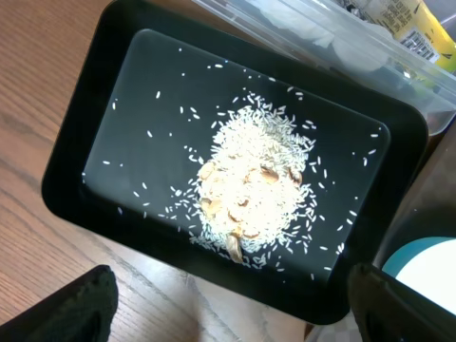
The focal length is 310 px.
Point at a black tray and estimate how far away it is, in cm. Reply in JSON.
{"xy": [150, 46], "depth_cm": 27.8}
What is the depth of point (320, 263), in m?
0.282
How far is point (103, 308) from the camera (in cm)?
8.6
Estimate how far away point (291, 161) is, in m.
0.275
